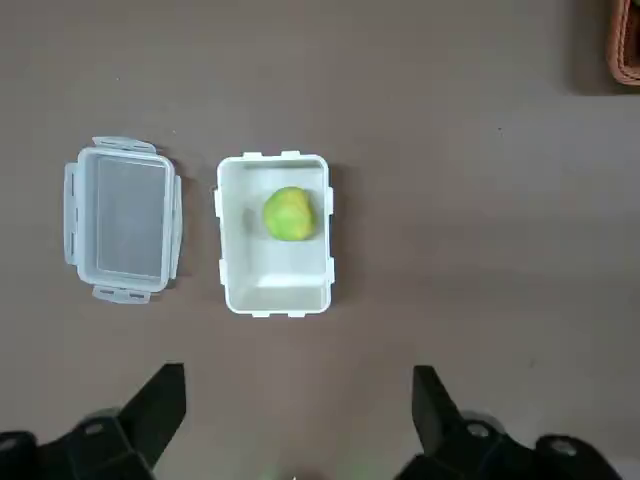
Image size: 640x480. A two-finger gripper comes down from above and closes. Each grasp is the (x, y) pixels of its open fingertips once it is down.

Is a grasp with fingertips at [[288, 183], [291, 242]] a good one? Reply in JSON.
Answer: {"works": true}

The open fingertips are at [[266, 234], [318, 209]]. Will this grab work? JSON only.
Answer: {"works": false, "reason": "blocked"}

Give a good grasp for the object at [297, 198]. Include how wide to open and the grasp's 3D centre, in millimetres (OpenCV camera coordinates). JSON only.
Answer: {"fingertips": [[288, 242], [292, 184]], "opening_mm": 90, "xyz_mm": [-48, -49, 596]}

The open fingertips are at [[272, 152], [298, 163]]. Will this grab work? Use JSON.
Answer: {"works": false, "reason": "finger_hits_object"}

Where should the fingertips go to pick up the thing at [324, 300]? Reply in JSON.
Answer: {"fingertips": [[210, 234], [247, 234]]}

